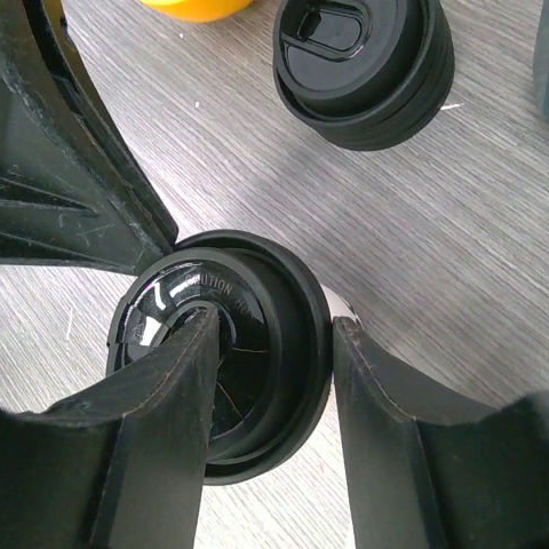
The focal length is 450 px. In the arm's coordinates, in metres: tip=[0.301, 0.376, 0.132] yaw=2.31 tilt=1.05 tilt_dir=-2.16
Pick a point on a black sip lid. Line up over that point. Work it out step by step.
Black sip lid: pixel (365, 68)
Going straight down, the gripper lands at: (273, 328)
Error right in the picture ≈ 0.022 m
Error up in the picture ≈ 0.119 m
Picture right, in the arm's axes = (cos(yaw), sin(yaw)) = (cos(2.31), sin(2.31)) = (-0.674, 0.739)
Picture up, in the arm's axes = (-sin(yaw), cos(yaw)) = (-0.739, -0.674)
Move = error right · picture right + error up · picture up = 0.022 · (-0.674, 0.739) + 0.119 · (-0.739, -0.674) = (-0.103, -0.064) m
New position = tip + move = (0.301, 0.376) + (-0.103, -0.064) = (0.198, 0.312) m
Length of the move = √((-0.103)² + (-0.064)²) = 0.121 m
Lined up before moving (within 0.02 m)? 0.121 ≥ 0.02, so no
